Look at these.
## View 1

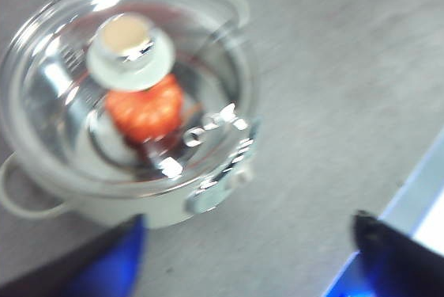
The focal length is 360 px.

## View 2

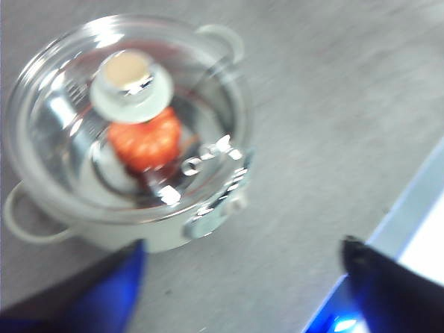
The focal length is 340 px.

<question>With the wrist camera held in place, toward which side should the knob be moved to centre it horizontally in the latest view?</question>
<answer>right</answer>
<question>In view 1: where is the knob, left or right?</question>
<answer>left</answer>
